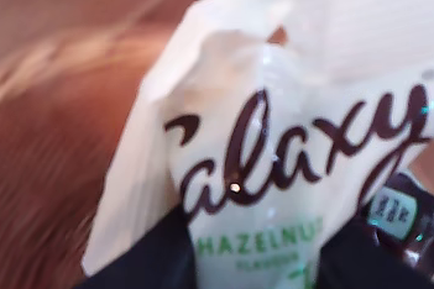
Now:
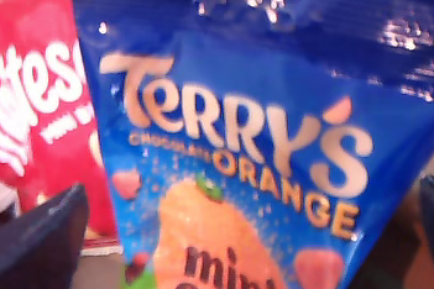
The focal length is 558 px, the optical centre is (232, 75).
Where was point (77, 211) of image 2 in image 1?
on the gripper
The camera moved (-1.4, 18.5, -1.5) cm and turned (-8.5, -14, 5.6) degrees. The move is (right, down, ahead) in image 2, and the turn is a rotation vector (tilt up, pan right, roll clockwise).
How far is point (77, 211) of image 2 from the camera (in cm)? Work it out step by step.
Same point in image 1: it moves with the camera, so can't triangulate
Depth by eye ≈ 12.6 cm
